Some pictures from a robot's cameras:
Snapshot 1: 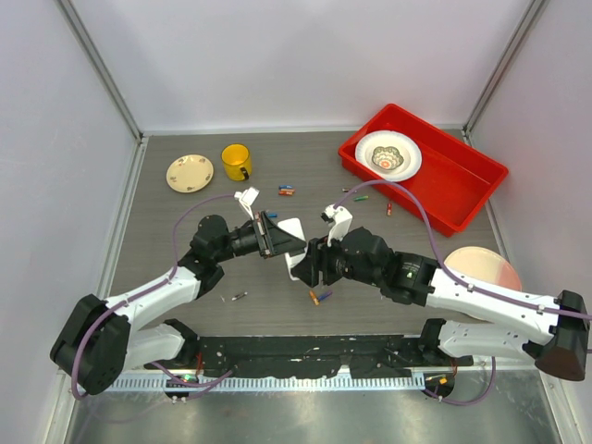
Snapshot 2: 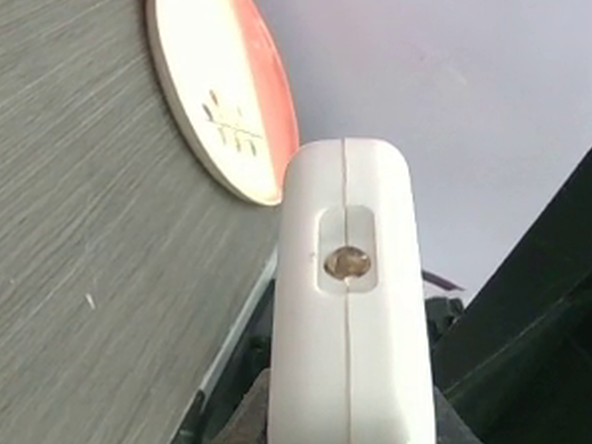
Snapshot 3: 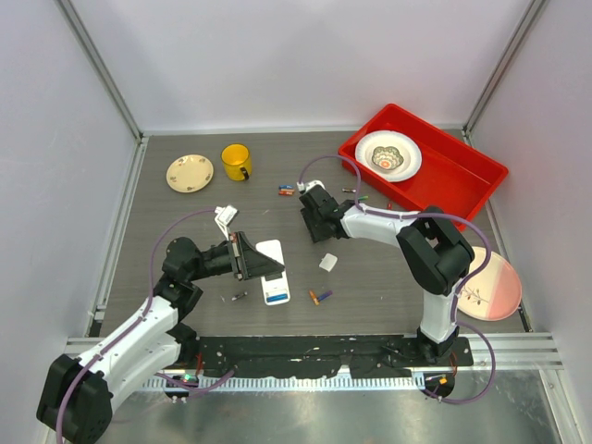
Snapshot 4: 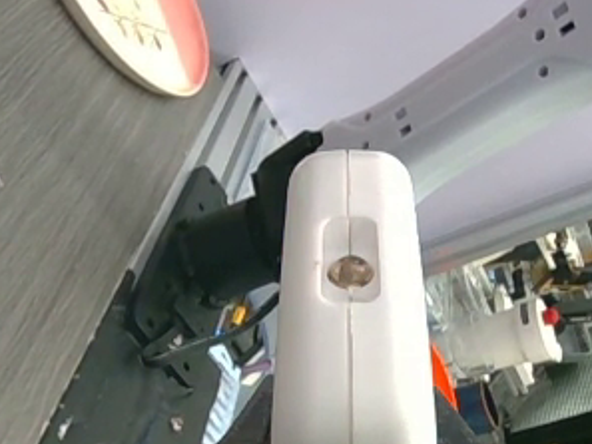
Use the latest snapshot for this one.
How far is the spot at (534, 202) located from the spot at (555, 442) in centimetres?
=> 375.9 cm
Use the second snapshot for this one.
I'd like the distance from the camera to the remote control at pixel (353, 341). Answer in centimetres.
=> 8.9 cm
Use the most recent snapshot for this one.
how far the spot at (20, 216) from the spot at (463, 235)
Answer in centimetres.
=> 56.0 cm
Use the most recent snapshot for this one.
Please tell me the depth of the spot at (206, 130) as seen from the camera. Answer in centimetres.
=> 69.6 cm
